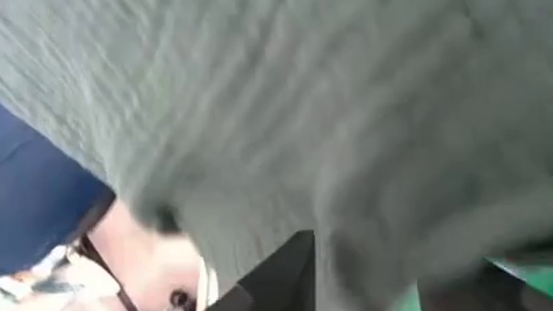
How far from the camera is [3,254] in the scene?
2.205 feet

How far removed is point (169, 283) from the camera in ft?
5.670

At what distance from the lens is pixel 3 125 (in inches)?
23.36

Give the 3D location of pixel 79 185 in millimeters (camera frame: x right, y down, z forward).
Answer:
(-253, 40, 603)

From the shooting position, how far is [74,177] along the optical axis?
0.592 metres

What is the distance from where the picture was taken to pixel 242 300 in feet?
0.222

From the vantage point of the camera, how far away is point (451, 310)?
0.262 feet

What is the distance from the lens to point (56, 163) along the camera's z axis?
579mm

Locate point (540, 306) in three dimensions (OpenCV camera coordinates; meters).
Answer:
(0.039, 0.022, 0.060)

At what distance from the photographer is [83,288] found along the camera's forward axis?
203.5 centimetres

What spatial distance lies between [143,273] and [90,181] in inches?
51.02

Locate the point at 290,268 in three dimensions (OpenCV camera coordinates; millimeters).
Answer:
(3, 20, 79)

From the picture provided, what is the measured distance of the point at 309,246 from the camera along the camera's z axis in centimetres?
9.0
